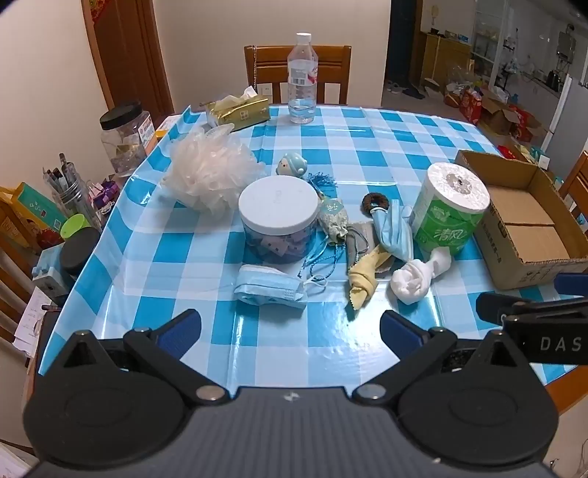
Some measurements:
- the figurine located at 293,165 range from camera: 43cm
- point-to-point distance the figurine located at 293,165–the white-lidded jar located at 278,208: 14cm
- breadth of the white-lidded jar located at 278,208: 9cm
